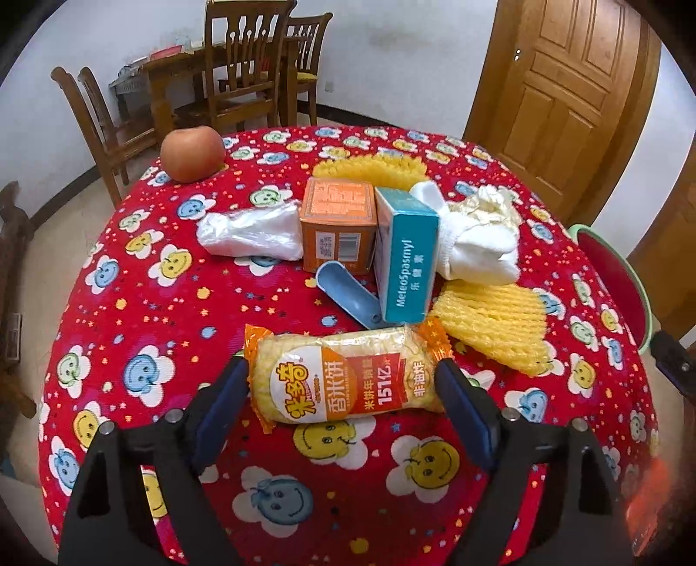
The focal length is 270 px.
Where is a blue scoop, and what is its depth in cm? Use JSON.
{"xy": [348, 296], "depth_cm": 15.0}
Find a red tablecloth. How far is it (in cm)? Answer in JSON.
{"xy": [144, 305], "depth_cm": 14.8}
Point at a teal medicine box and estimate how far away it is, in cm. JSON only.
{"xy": [407, 257], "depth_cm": 10.1}
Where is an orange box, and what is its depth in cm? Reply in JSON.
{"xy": [337, 224], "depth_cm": 14.4}
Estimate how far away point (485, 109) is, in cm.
117.3
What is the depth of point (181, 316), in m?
0.147
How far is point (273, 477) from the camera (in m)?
0.098
